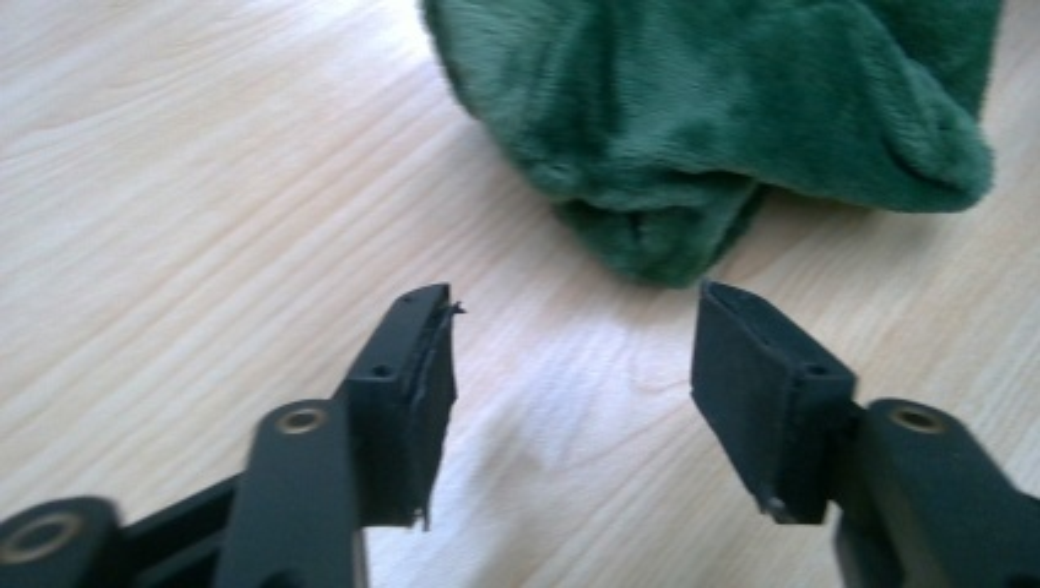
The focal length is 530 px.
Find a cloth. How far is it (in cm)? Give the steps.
Position in the image: (663, 104)
Edges: (499, 143), (982, 143)
Size in pixels = 982 − 499 = 483 px
Real size ≈ 12.0 cm
Depth = focal length × real size / size in pixels = 530 × 12.0 / 483 = 13.2 cm
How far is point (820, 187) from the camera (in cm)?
13.9
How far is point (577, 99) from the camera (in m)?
0.131
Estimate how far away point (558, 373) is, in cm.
14.6
